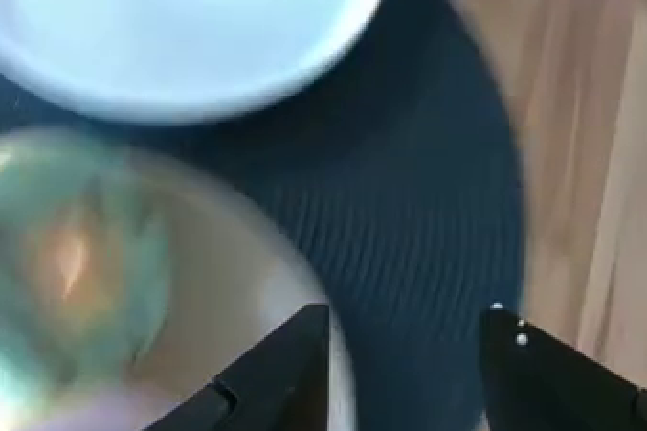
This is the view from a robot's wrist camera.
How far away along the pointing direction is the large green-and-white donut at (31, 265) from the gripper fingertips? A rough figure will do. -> about 7 cm
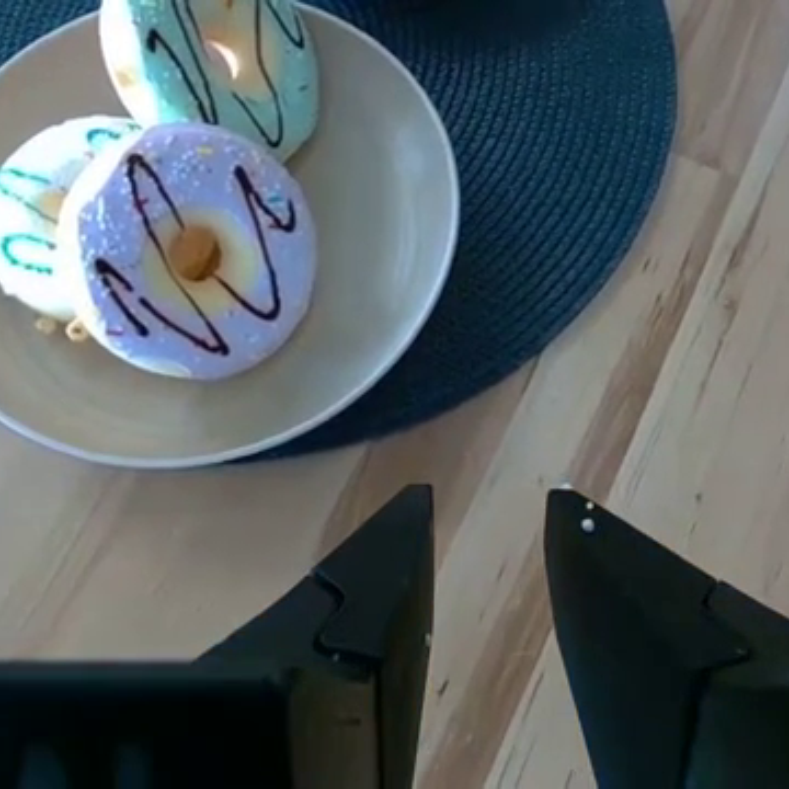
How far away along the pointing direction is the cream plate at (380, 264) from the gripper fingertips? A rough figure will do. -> about 18 cm
